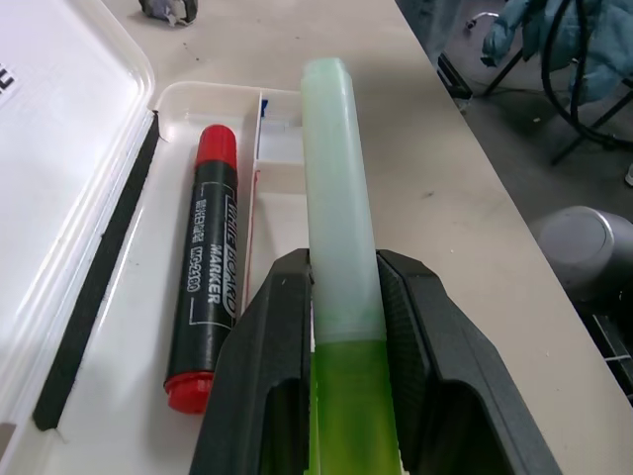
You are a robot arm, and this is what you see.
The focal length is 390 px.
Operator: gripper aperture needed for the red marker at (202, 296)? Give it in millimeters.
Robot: 17 mm
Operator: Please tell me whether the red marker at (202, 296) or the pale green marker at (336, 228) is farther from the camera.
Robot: the red marker
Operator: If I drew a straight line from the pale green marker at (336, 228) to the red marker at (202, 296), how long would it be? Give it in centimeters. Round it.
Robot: 5 cm
